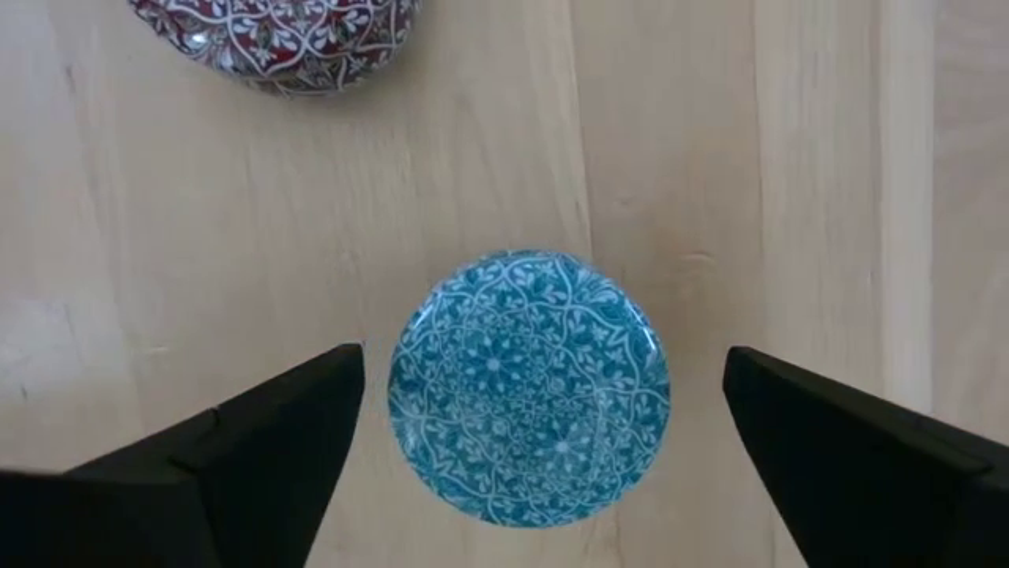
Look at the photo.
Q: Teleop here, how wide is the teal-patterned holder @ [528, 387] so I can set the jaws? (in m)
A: 0.058 meters
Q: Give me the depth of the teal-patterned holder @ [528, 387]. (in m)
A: 0.105 meters
